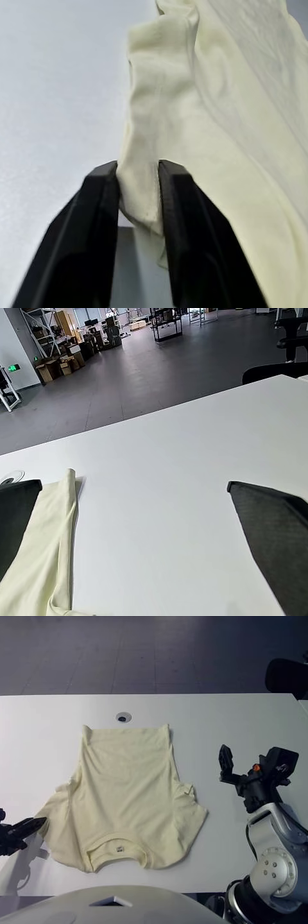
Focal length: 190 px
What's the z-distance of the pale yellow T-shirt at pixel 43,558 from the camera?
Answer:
Estimated at 23.0 cm.
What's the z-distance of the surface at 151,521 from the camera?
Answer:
Estimated at 25.0 cm.
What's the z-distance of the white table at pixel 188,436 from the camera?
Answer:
Estimated at 39.8 cm.
